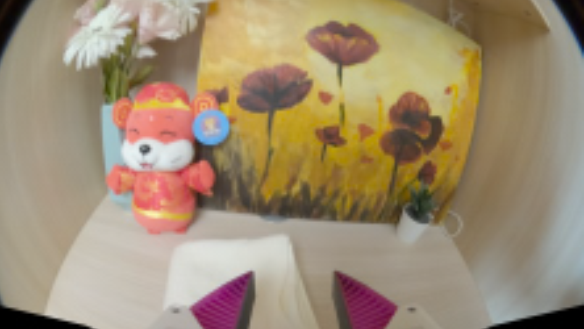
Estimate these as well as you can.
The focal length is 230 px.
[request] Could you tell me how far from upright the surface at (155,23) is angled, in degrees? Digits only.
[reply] 28
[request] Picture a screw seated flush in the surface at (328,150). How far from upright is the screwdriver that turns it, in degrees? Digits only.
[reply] 80
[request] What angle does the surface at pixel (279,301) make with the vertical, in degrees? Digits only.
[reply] 53
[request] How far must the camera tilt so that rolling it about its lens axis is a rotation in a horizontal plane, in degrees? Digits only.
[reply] 60
